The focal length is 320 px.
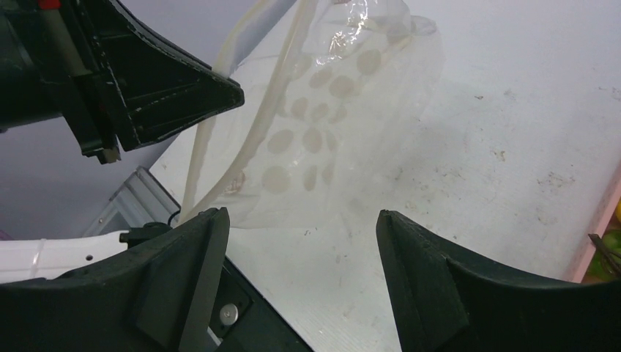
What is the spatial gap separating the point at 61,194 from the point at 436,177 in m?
0.649

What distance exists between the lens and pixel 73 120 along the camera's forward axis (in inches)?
6.14

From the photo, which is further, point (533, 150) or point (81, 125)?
point (533, 150)

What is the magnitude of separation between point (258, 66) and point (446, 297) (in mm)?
645

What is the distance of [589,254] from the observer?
27.7cm

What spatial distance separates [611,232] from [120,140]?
1.450 feet

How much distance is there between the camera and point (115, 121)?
0.576 feet

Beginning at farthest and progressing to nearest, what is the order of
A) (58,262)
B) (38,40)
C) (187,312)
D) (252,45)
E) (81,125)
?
(252,45) > (58,262) > (81,125) > (38,40) > (187,312)

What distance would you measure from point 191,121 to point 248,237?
0.320 meters

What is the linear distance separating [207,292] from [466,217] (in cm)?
36.9

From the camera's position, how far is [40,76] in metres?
0.142

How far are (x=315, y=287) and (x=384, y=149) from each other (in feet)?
0.731

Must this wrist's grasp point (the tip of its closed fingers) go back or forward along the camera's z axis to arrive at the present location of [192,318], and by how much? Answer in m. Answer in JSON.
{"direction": "back", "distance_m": 0.043}

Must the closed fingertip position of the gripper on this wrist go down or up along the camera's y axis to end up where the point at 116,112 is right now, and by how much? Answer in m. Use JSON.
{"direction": "up", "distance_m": 0.053}

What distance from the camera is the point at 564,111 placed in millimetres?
411

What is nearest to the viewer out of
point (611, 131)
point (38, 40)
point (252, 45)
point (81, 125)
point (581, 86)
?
point (38, 40)

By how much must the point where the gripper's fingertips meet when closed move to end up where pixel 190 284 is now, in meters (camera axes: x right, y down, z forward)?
(-0.035, 0.017, -0.047)

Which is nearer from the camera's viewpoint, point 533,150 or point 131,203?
point 533,150

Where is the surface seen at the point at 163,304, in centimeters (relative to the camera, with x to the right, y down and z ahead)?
(-3.9, 3.5, 8.4)

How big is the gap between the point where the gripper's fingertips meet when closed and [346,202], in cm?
32.4

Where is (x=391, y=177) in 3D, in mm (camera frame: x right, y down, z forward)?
(120, 2, 459)

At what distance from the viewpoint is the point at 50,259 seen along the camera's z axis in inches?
13.39

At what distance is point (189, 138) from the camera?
0.641 meters

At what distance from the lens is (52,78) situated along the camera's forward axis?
14.4 cm

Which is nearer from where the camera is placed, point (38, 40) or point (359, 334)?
point (38, 40)

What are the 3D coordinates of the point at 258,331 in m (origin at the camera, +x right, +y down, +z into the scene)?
(-0.068, 0.213, 0.434)

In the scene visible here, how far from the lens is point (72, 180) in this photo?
58.1 cm
